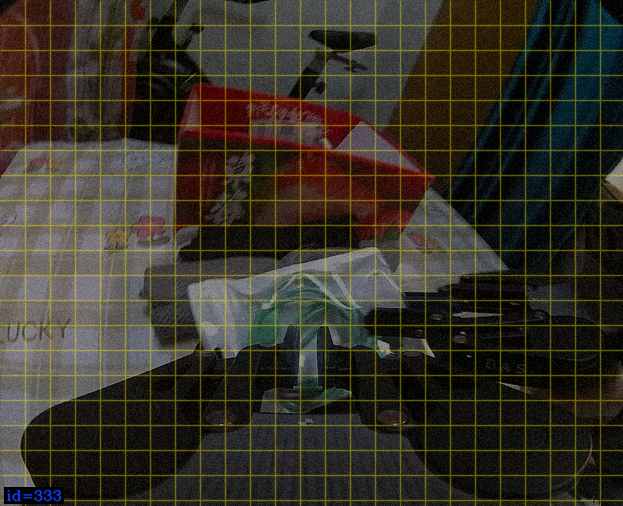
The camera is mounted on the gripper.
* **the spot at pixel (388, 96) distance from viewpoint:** 35.6 inches
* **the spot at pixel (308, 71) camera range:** 36.1 inches
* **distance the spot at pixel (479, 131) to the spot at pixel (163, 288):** 40.2 inches
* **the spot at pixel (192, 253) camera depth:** 10.5 inches
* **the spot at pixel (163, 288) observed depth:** 8.9 inches
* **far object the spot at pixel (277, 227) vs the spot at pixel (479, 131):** the spot at pixel (479, 131)
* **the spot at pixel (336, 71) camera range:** 45.9 inches
